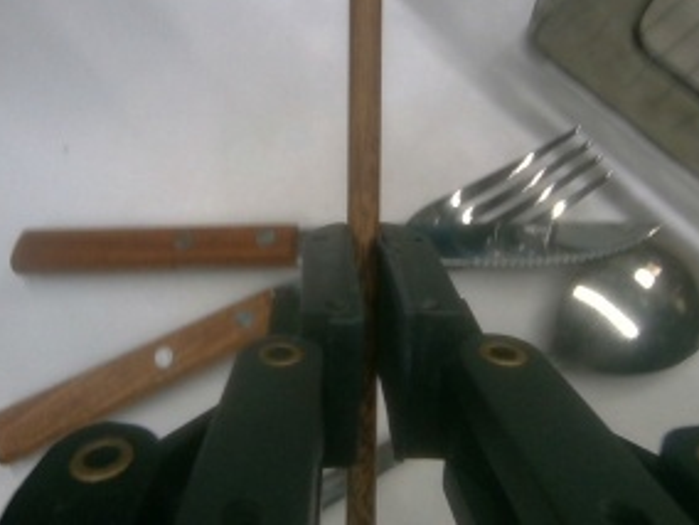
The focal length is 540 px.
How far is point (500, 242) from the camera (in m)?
0.16
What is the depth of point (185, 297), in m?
0.18
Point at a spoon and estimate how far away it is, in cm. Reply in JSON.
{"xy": [638, 301], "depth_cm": 15.3}
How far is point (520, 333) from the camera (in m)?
0.16
